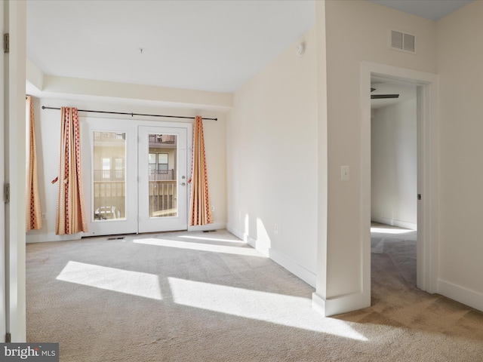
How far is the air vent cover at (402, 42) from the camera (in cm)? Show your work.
Edges: (391, 38), (415, 44)
True size ≈ 22.1 cm
Size in the image = √((415 - 391)² + (44 - 38)²) = 25 px
Focal length ≈ 270 px
Distance = focal length × true size / size in the image = 270 × 22.1 / 25 = 238.7 cm
